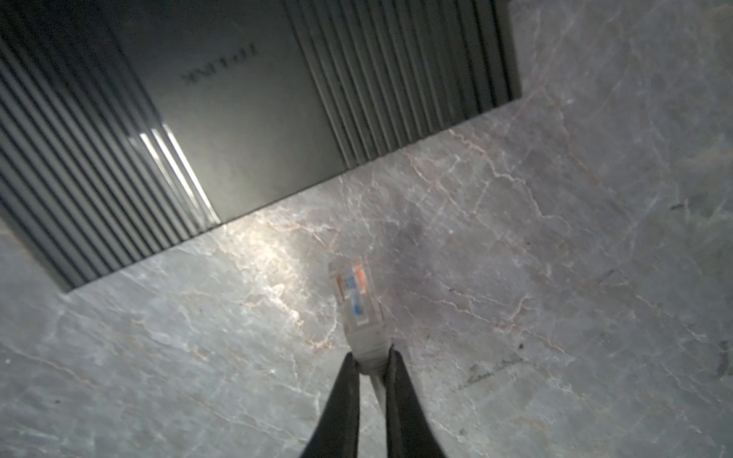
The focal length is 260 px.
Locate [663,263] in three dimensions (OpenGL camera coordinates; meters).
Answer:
(0.137, -0.019, -0.120)

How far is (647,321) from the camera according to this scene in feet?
0.424

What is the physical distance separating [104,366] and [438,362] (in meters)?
0.153

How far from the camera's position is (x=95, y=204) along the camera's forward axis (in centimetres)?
7.0

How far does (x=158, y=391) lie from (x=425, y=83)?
166 mm

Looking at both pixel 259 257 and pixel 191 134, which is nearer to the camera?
pixel 191 134

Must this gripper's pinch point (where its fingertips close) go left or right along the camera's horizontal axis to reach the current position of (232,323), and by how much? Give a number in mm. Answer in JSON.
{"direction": "left", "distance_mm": 59}

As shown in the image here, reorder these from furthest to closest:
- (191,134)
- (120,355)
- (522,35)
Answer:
(120,355), (522,35), (191,134)

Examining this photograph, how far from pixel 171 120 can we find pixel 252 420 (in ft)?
0.444

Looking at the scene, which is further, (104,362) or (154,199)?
(104,362)

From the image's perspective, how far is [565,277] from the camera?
118mm

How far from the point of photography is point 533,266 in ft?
0.378

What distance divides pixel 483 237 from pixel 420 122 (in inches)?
2.45

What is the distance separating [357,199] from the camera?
101mm

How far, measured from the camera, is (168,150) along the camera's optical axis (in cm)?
6.6

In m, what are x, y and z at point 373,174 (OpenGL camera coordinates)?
(0.001, 0.016, -0.099)

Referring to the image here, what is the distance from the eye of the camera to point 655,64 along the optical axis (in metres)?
0.094

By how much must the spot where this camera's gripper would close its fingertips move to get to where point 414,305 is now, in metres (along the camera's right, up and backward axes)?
(0.021, 0.014, -0.022)

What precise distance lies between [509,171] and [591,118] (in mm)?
35

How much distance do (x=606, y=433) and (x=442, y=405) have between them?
0.107 meters

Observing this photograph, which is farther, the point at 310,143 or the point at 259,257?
the point at 259,257

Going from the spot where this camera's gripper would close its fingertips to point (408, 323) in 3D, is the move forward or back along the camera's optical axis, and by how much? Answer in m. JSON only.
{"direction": "forward", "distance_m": 0.025}

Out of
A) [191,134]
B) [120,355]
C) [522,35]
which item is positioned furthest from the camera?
[120,355]

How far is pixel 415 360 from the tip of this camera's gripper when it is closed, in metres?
0.042

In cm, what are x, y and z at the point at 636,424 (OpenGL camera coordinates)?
(15.7, -11.4, -15.2)

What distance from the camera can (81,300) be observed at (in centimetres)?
10.5

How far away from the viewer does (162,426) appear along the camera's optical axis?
126 mm
